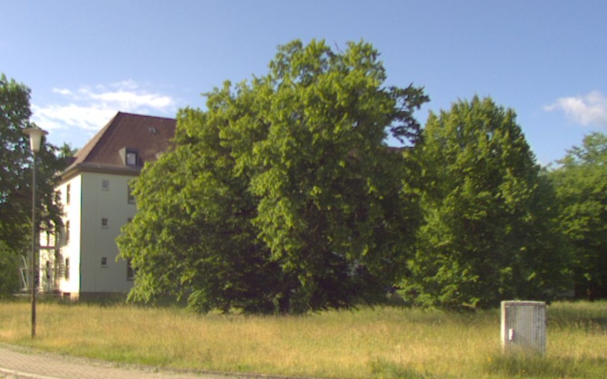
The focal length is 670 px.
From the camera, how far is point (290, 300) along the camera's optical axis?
29.4 meters

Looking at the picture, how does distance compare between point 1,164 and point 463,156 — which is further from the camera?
point 1,164

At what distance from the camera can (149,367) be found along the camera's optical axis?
1162cm

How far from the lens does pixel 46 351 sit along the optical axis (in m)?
13.9

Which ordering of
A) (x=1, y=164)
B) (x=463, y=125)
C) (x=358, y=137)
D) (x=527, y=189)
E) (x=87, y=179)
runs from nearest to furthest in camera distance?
(x=358, y=137) < (x=527, y=189) < (x=463, y=125) < (x=1, y=164) < (x=87, y=179)

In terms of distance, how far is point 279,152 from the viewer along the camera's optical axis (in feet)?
80.5

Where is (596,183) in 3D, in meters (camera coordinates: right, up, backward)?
(27.68, 0.26, -70.68)

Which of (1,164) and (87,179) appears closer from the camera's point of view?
(1,164)

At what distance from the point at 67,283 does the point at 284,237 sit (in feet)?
141

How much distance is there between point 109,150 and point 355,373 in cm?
5713

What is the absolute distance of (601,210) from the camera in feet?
201

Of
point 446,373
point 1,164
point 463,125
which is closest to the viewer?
point 446,373

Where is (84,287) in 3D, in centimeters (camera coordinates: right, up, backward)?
(-1944, -834, -5741)

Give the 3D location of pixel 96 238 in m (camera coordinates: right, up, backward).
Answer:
(-18.62, -4.18, -58.66)

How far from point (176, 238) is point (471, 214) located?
1926 centimetres

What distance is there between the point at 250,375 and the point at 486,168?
3113 centimetres

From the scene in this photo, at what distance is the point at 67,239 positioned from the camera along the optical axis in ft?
203

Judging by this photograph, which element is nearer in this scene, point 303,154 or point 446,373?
point 446,373

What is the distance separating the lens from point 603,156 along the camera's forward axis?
7657 centimetres

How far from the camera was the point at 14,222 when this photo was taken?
47.4m

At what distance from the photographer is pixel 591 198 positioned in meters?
71.4

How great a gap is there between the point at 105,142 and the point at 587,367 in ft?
196

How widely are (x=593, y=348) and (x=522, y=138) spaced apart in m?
29.8
